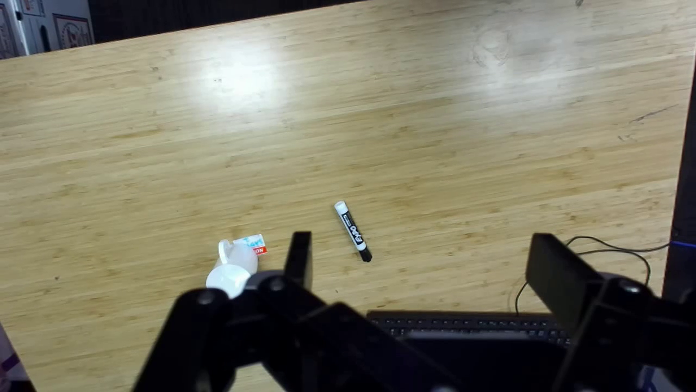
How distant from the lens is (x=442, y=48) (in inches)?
23.59

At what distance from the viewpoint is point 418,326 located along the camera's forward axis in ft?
2.436

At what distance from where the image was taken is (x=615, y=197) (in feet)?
2.307

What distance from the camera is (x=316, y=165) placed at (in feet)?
2.117

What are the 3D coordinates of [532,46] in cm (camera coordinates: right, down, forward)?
(28.1, -23.0, 60.9)

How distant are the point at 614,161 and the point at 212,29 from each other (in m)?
0.679

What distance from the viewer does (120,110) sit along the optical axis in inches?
23.38

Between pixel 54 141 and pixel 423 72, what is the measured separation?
567 millimetres

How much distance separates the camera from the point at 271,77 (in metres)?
0.594

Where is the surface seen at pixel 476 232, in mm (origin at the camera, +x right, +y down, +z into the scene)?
(228, 62, 708)

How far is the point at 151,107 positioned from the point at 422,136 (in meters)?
0.417

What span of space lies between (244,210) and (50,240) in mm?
319

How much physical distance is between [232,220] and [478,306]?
1.586ft

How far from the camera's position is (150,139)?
0.611m

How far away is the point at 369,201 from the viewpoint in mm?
672

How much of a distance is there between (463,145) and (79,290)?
0.698 meters

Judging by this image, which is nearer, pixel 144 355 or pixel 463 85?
pixel 463 85

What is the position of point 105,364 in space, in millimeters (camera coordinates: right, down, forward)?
(-454, 313, 751)

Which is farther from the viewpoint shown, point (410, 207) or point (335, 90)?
point (410, 207)

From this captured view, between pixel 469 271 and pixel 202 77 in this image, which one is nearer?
pixel 202 77

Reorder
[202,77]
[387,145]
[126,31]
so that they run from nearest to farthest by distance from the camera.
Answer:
1. [202,77]
2. [387,145]
3. [126,31]

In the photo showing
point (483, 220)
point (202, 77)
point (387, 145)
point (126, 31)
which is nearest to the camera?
point (202, 77)

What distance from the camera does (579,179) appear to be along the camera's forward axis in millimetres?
687
